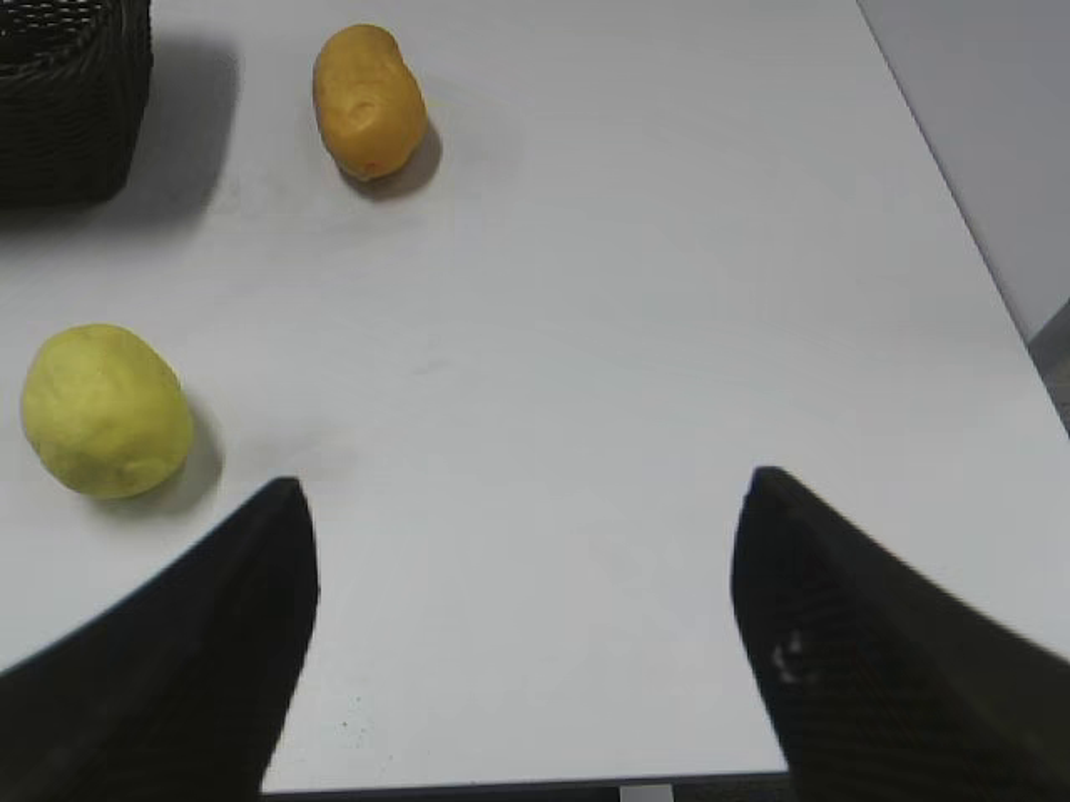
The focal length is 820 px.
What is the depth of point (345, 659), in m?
0.322
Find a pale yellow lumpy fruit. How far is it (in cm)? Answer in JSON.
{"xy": [106, 413], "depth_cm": 31.9}
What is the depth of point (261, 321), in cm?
41.5
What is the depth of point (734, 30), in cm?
57.0
